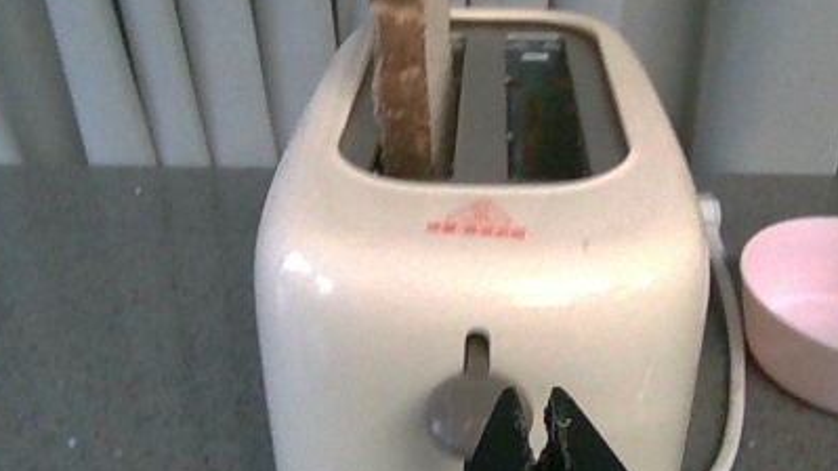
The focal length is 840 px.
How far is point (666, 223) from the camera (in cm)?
21.1
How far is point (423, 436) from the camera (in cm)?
20.8
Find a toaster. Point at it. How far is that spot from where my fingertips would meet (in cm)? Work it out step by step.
Where the fingertips would meet: pixel (513, 401), depth ≈ 10.2 cm
Toaster: pixel (547, 265), depth ≈ 19.7 cm
Forward = object depth − fingertip depth = 19.7 − 10.2 = 9.5 cm
Right of the fingertips ≈ 1.6 cm
Down from the fingertips ≈ -1.2 cm
Total distance = √(forward² + right² + down²) = √(9.5² + 1.6² + (-1.2)²) = 9.7 cm
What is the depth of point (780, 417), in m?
0.375
